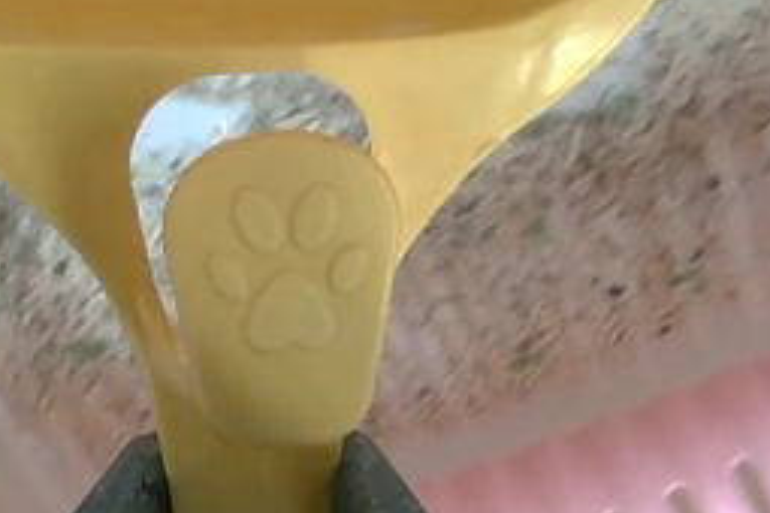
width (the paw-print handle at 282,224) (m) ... 0.020
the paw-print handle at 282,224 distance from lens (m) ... 0.110
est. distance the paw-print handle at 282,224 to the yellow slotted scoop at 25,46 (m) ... 0.028
